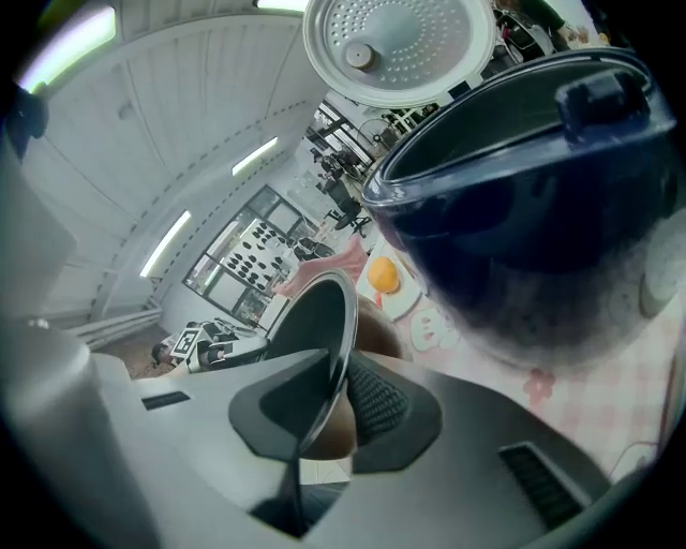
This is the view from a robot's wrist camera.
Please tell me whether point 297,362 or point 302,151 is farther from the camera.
Point 302,151
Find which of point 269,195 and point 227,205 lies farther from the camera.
Point 269,195
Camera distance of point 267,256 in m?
3.99 meters
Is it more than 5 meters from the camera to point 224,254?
No
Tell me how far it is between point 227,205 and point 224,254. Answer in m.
1.29 meters
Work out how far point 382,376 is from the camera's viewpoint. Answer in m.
0.07 meters
